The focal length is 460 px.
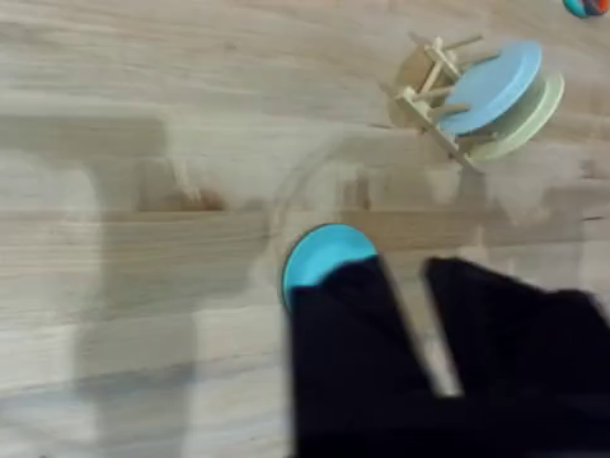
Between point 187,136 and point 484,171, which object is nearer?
point 187,136

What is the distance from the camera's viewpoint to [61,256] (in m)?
0.37

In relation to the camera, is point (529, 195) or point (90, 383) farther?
point (529, 195)

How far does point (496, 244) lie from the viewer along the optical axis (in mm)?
598

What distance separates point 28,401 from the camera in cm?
36.3

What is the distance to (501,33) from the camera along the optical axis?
57.0 cm

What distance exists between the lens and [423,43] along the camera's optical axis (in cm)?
51.7

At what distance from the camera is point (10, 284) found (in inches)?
13.82

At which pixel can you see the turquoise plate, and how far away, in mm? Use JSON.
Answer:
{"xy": [322, 255], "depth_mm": 471}

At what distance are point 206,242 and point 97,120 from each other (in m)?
0.14

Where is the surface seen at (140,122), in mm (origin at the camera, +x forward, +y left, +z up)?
(386, 138, 89)

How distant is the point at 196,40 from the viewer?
0.40m

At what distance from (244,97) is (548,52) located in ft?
1.42

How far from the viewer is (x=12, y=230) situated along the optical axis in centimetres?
34.9

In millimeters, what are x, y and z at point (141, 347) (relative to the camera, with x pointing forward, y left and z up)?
(401, 143, -104)

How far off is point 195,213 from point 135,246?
2.30 inches

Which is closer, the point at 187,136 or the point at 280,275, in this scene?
the point at 187,136

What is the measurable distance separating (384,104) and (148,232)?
279 mm
